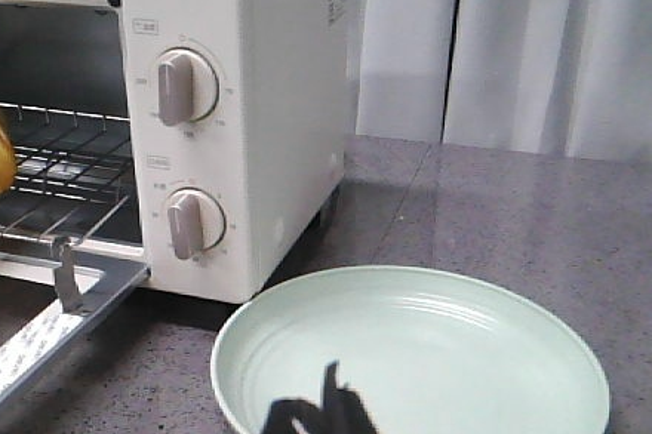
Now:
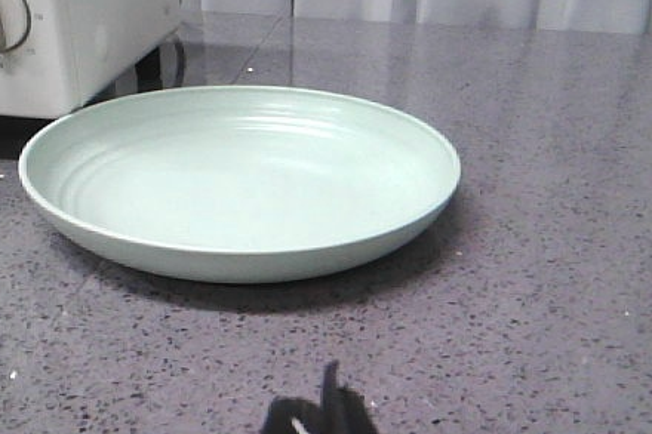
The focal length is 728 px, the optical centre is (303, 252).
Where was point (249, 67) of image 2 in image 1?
[400, 214]
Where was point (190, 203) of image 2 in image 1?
hidden
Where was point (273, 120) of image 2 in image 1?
[425, 300]
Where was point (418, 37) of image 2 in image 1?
[567, 177]
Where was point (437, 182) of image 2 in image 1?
[586, 406]
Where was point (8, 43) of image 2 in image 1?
[205, 245]
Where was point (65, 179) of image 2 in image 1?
[244, 366]
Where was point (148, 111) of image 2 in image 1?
[314, 290]
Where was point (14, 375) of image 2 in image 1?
out of view
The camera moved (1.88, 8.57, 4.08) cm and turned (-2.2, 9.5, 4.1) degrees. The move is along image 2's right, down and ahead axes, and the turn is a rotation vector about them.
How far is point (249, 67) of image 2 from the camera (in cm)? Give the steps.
Same point in image 1: (400, 214)
Lens distortion: small
With the camera's turn undone = (400, 214) rotated by (2.2, -9.5, -4.1) degrees = (275, 184)
Parallax in y = 184 - 67 = 117 px
Pixels from centre = 184 - 252 = -68 px
Depth = (focal length * move down - pixels from centre * move ahead) / parallax = (728 * 8.57 - (-68) * 4.08) / 117 = (6238.96 - (-277.44)) / 117 = 6516.4 / 117 = 55.7 cm
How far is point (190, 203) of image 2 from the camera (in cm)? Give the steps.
Same point in image 1: hidden, so can't triangulate
Depth: about 34.3 cm
